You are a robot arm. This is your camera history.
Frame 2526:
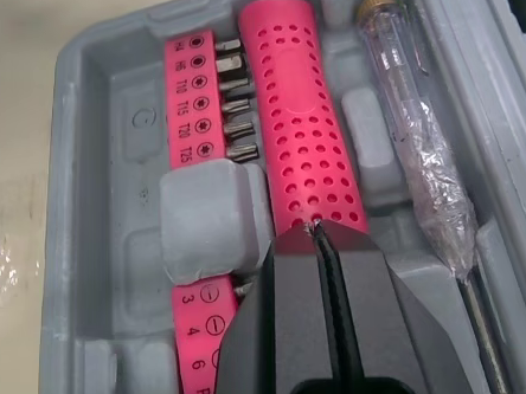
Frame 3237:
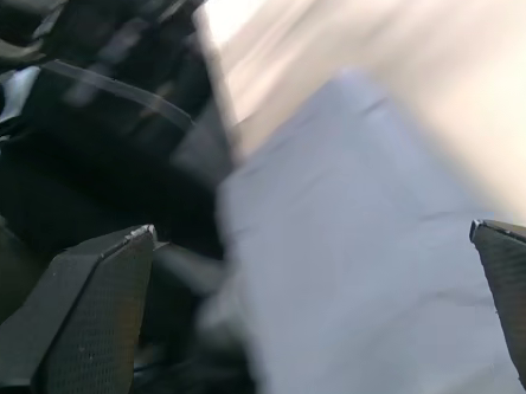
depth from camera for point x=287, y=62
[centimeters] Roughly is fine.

about 42cm

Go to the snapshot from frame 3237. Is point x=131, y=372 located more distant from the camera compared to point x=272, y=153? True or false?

false

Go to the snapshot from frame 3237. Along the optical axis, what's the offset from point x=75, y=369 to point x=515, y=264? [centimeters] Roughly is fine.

about 2cm

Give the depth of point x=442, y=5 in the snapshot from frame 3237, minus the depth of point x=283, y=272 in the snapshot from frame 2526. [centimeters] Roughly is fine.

22cm

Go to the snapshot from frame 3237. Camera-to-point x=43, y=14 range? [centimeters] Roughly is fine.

about 34cm

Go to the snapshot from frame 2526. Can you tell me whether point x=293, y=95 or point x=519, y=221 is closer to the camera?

point x=519, y=221

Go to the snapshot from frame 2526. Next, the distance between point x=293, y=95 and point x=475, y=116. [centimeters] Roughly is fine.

about 5cm

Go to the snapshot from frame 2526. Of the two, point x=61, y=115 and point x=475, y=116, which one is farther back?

point x=61, y=115

